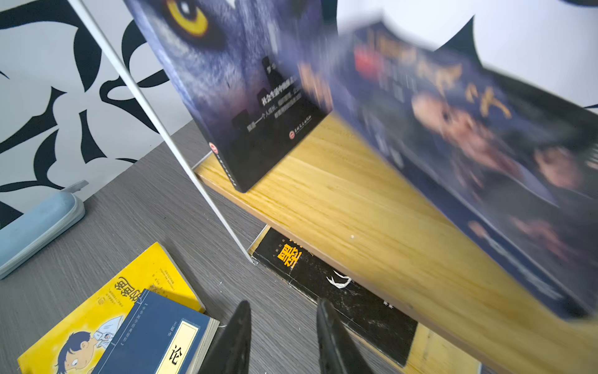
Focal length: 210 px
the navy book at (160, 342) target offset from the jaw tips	left 15.8 cm, down 19.8 cm and forward 9.8 cm
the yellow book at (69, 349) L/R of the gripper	left
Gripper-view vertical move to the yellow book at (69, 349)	down
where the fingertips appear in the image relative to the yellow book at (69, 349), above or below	above
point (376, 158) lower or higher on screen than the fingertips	higher
